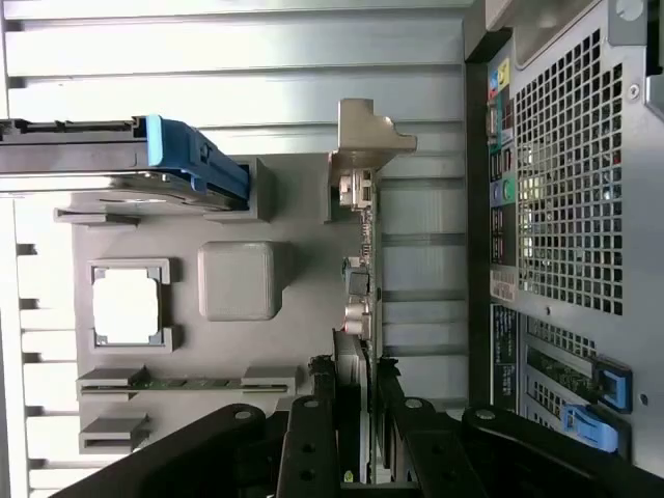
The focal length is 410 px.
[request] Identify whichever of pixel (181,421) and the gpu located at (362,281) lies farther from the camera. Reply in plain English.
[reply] Pixel (181,421) is farther.
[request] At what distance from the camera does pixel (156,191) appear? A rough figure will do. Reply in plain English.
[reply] Maybe 155 millimeters.
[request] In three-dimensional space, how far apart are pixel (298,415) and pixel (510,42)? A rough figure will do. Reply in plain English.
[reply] My estimate is 238 millimeters.
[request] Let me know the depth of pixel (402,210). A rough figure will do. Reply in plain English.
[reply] About 288 millimeters.
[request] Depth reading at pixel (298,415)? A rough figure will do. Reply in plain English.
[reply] 102 millimeters, roughly.
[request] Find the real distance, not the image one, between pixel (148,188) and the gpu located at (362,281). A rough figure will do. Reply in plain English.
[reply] I get 87 millimeters.
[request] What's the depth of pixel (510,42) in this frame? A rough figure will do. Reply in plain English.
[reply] Around 234 millimeters.
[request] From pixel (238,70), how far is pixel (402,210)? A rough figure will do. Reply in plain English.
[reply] It's about 153 millimeters.
